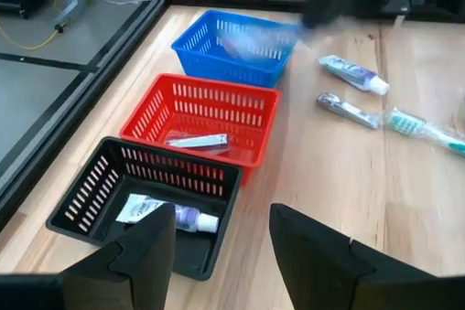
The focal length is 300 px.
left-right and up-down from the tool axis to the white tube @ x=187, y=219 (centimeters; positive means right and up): [-2.0, -8.8]
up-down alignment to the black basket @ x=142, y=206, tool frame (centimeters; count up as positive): -8.6
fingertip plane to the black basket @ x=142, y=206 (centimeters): 17.5
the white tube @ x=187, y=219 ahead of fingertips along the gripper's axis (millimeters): 154
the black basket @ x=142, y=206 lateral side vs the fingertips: left
